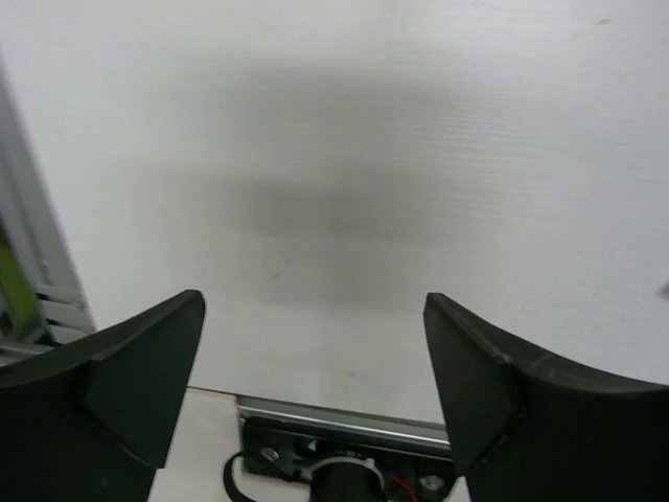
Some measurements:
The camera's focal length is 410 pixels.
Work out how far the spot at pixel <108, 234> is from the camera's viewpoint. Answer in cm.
28.2 cm
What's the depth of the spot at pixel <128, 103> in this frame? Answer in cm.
23.0 cm
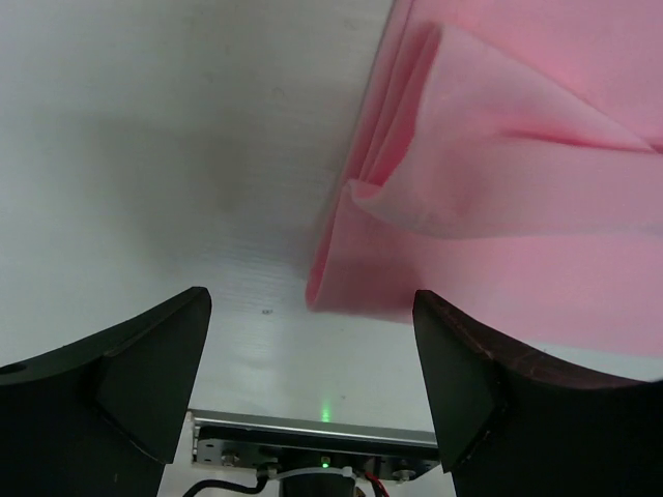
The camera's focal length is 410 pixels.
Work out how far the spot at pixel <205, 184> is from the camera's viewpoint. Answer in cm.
13.8 cm
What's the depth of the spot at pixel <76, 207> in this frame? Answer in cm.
14.8 cm
